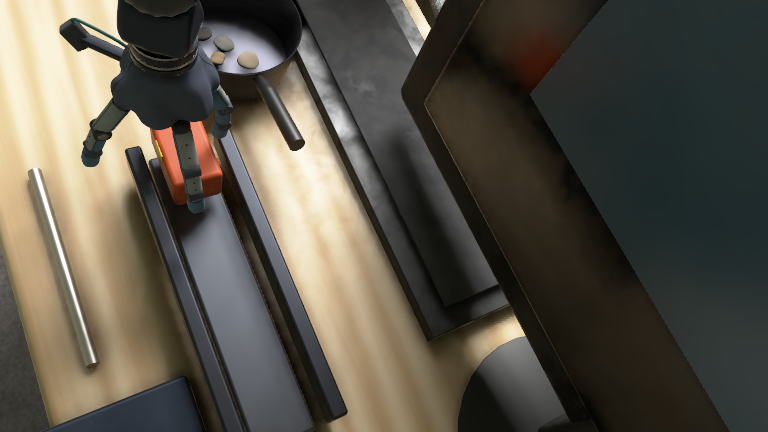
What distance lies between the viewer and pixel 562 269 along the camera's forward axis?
0.629 m

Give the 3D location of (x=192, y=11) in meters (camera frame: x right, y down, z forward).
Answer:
(-0.157, -0.167, 0.484)

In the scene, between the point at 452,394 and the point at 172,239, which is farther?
the point at 452,394

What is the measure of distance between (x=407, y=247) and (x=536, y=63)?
1.105ft

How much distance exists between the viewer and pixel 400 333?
31.39 inches

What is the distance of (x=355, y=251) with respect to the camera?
0.828 m

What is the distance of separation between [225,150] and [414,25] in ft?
1.377

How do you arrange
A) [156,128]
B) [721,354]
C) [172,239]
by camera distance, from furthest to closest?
1. [172,239]
2. [156,128]
3. [721,354]

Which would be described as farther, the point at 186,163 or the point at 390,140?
the point at 390,140

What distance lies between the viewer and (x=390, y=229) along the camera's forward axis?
0.829 meters

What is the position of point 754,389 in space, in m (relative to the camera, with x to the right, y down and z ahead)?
(0.288, 0.135, 0.459)

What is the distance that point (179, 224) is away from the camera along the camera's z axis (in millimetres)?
749

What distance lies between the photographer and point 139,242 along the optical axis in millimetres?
752

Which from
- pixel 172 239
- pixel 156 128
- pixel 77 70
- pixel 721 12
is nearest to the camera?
pixel 721 12

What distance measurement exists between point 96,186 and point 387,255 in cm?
39.5

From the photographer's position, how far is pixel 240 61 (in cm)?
88.6

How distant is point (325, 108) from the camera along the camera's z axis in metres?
0.881

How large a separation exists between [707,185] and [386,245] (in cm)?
45.7

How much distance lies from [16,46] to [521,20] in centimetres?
68.5

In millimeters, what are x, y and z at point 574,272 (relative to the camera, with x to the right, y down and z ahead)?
(198, 59, 614)

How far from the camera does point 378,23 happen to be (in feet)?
3.141

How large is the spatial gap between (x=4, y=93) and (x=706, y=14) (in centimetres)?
81.6

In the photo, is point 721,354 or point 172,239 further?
point 172,239
